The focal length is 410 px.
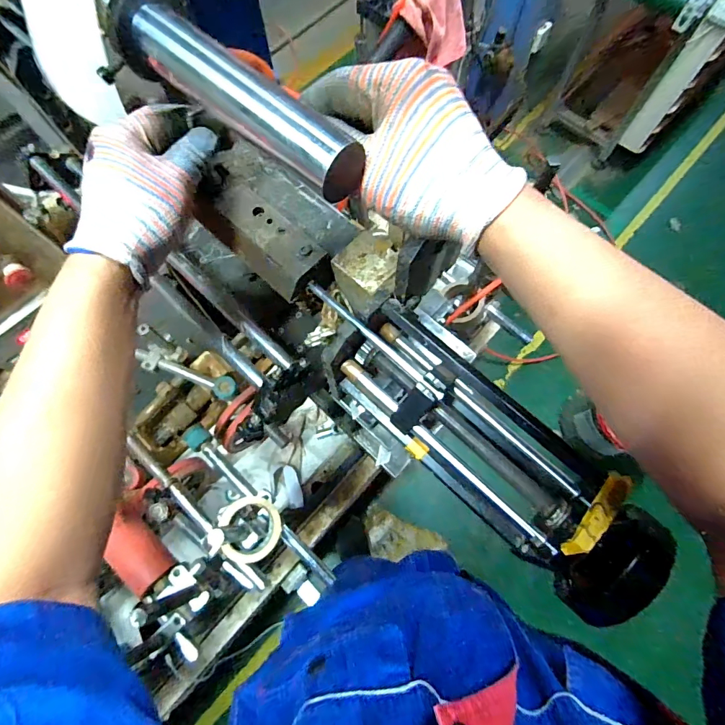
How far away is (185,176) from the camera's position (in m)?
0.306

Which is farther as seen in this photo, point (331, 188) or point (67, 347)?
point (67, 347)

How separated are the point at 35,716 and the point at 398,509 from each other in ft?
4.214

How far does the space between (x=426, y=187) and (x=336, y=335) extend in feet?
0.473

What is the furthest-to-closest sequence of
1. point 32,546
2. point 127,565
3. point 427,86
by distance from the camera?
point 127,565 → point 32,546 → point 427,86

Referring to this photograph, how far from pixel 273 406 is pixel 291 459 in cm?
73.4

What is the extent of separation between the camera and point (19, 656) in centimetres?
21.9

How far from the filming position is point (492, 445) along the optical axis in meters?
0.351

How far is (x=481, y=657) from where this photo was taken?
1.097ft

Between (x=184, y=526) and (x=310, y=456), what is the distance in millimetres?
347

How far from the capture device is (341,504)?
111.4cm

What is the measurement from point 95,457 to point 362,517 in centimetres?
122.6

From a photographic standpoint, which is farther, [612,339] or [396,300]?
[396,300]

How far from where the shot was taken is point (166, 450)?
1034 mm

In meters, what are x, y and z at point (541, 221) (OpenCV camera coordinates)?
(0.099, -0.078, 0.229)

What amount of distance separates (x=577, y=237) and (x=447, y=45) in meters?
0.981

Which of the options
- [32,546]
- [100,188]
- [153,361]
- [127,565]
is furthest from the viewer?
[153,361]

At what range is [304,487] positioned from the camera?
3.528 ft

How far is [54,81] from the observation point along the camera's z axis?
1.096ft

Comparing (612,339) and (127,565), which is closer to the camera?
(612,339)

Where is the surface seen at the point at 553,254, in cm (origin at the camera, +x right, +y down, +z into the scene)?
(10.4, -5.9, 22.4)

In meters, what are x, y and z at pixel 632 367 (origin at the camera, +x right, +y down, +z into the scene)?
(0.144, 0.003, 0.219)

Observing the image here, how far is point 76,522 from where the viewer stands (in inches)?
10.93
